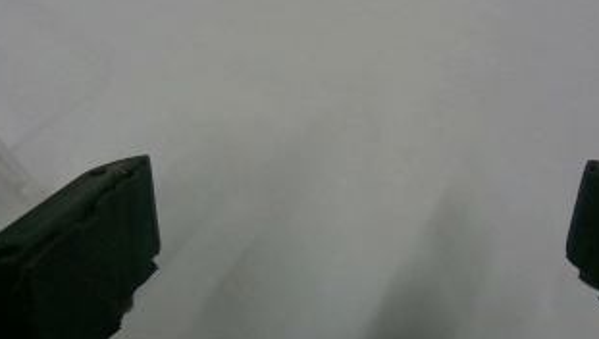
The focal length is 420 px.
Q: Which is nearer to the camera, would you say: the spot at pixel (422, 183) or the spot at pixel (56, 293)?
A: Closer: the spot at pixel (56, 293)
Q: which one closer to camera, the spot at pixel (26, 81) or the spot at pixel (438, 54)?
A: The spot at pixel (26, 81), by the look of it.
Q: Tell me the distance from the camera to the spot at pixel (559, 120).
A: I'd estimate 16.7 cm.
Q: Give me the depth of the spot at pixel (4, 276).
A: 5.6 cm from the camera.
Q: Guess how far the spot at pixel (403, 114) is from the lens.
A: Its depth is about 15.9 cm.
Q: Estimate the real-world distance between the spot at pixel (4, 276) and the spot at pixel (26, 81).
A: My estimate is 11.6 cm.
Q: Estimate the distance that separates the spot at pixel (403, 114) and the spot at pixel (559, 120).
A: 6.8 cm or so.
